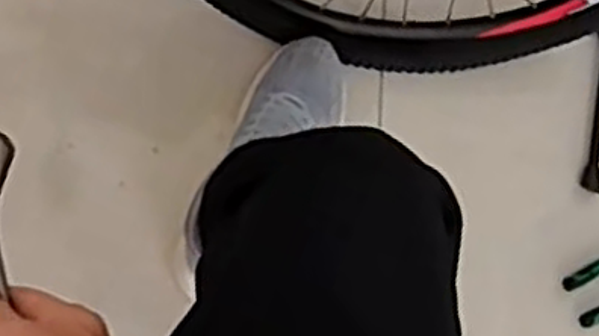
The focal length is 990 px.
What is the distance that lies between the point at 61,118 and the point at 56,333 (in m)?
0.79

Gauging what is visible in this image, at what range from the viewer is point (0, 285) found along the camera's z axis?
1.704 feet

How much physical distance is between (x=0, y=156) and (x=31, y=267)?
446 mm

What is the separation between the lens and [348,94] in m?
1.03

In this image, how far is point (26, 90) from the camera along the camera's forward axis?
119.9 cm

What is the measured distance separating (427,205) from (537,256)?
551 millimetres

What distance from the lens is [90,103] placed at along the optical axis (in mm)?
1240

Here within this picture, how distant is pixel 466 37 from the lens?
3.361 ft

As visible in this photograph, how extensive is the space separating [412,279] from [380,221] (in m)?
0.03

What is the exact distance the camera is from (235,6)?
998 mm

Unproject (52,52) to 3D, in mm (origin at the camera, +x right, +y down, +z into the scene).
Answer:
(-299, -141, 1200)

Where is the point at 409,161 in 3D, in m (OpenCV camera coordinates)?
(0.060, -0.004, 0.540)

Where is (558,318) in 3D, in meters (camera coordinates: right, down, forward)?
(0.268, 0.154, 1.026)

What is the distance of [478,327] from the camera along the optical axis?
1.05 m

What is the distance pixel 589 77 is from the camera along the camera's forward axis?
1067 millimetres

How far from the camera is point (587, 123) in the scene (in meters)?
1.06

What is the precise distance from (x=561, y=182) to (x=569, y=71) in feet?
0.41
